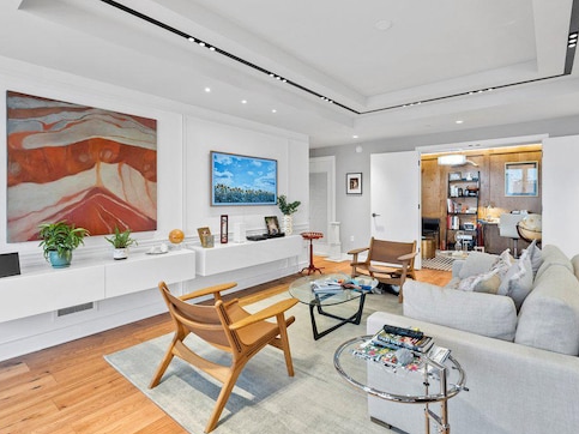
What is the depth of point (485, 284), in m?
2.029
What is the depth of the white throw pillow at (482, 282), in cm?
209.2
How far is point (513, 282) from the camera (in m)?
1.976
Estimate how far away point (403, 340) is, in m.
1.528
